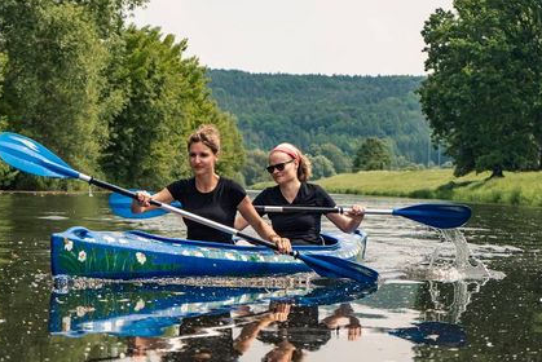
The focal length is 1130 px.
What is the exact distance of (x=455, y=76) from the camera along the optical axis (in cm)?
5666

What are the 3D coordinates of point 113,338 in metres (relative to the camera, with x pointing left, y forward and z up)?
(1.05, 7.43, -1.04)

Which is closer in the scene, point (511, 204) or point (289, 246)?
point (289, 246)

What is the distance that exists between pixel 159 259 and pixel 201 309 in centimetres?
186

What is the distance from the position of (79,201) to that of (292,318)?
33.9 meters

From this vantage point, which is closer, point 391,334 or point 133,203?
point 391,334

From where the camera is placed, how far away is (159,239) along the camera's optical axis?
11334mm

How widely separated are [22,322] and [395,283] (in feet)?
17.8

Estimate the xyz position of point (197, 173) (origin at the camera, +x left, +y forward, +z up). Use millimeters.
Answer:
(724, 11068, 70)

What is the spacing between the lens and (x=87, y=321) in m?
8.27

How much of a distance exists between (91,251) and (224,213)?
1.54 m

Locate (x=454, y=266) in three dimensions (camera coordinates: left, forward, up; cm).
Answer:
(-234, 1443, -110)

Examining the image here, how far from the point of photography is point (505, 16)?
53916mm

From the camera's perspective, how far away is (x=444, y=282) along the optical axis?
504 inches

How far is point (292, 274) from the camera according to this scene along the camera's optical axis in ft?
39.1

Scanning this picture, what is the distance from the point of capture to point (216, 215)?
1151 centimetres

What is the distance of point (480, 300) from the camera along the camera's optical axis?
10.6 metres

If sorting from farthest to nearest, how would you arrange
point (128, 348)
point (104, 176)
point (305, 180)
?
1. point (104, 176)
2. point (305, 180)
3. point (128, 348)

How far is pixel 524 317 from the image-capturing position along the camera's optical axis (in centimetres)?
923

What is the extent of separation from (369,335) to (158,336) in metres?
1.55

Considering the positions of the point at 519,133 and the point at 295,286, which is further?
the point at 519,133

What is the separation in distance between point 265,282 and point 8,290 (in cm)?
282

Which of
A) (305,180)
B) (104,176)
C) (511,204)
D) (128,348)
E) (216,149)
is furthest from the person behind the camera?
(104,176)
